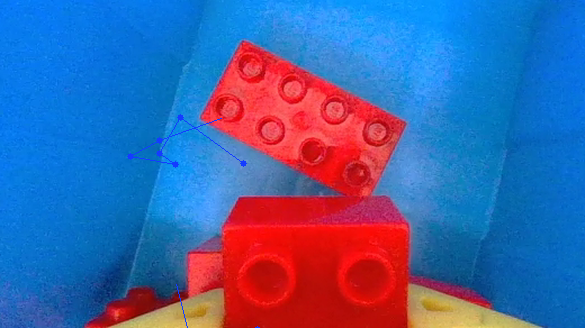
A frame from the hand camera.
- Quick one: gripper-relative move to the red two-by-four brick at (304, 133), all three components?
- Left: 3 millimeters, up: 12 millimeters, forward: 65 millimeters.
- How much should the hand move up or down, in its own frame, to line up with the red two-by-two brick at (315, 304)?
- Up: 15 millimeters.
